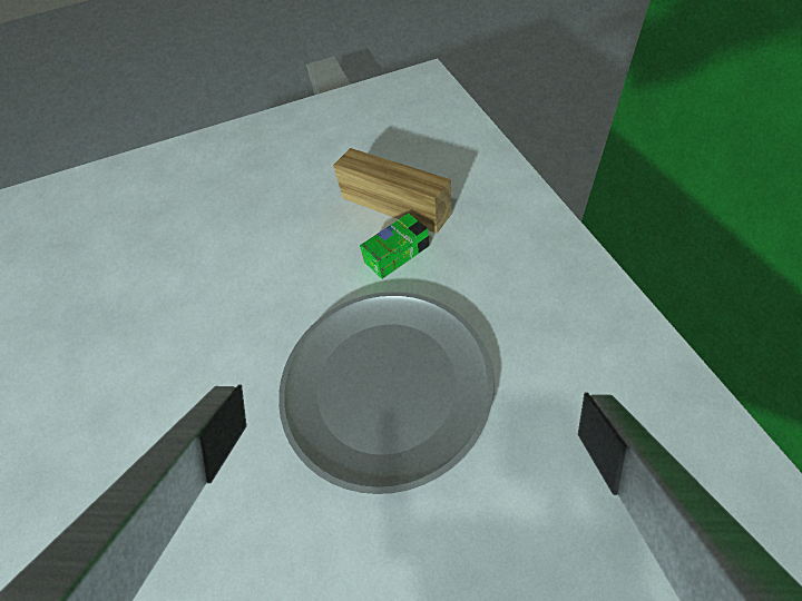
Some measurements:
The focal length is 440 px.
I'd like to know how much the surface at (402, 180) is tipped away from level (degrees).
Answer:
1 deg.
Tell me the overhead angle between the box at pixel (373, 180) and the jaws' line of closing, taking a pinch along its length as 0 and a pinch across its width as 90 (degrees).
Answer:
31 deg.
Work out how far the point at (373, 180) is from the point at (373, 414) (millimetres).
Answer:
211mm.
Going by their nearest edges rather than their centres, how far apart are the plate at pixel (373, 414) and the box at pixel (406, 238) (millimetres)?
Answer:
22mm.
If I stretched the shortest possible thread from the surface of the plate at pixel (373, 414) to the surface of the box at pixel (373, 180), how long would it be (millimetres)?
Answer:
78mm.
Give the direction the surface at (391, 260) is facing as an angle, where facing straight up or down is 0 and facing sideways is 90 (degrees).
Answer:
89 deg.
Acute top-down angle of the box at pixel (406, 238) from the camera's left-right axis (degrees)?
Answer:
39 deg.
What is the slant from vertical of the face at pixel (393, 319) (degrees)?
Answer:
77 deg.
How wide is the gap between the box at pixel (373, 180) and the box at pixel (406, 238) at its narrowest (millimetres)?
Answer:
8mm.
